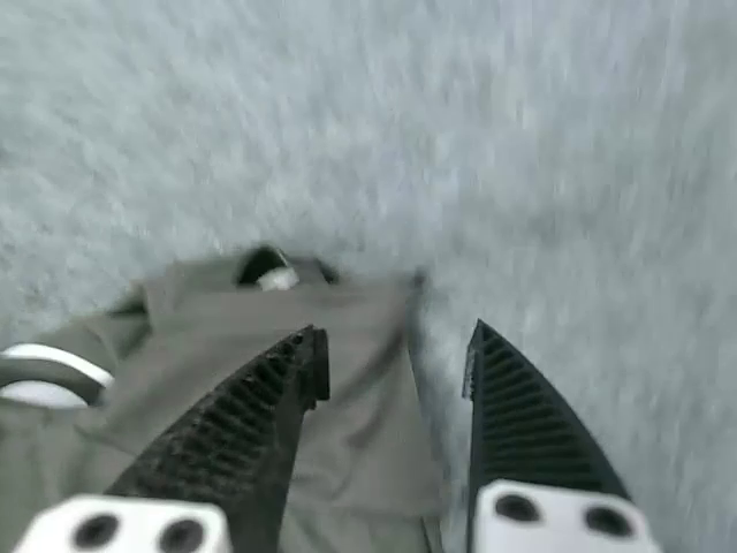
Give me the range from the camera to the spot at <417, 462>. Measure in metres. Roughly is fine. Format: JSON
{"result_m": 0.21}
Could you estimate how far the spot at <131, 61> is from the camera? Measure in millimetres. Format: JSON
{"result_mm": 203}
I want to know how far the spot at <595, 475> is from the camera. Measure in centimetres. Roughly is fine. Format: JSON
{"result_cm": 8}
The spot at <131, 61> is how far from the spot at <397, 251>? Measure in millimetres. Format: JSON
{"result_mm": 127}
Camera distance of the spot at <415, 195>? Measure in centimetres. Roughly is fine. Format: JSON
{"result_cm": 20}
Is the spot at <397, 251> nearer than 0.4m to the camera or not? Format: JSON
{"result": true}
